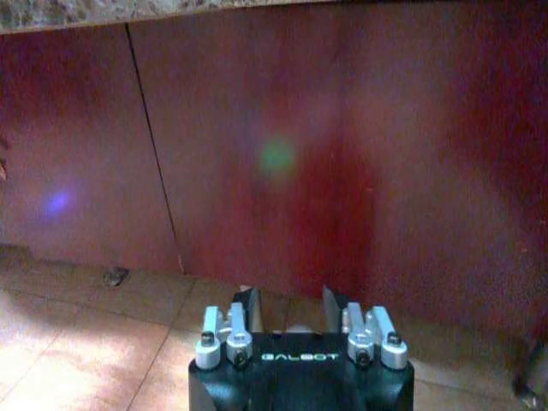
estimated depth of the point at x=199, y=22: 358 millimeters
